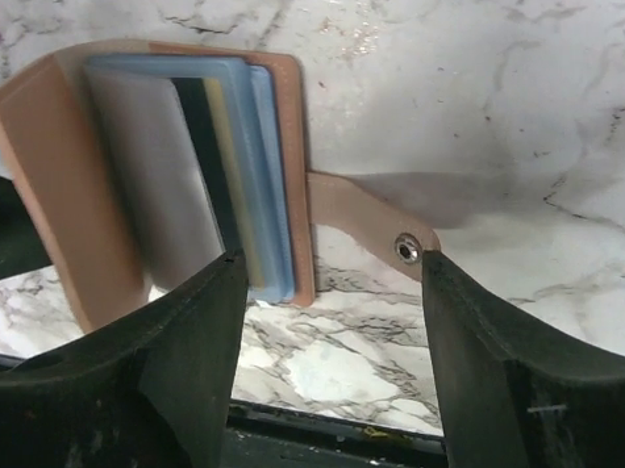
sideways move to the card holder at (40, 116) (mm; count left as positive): 90
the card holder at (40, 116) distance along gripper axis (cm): 3.9
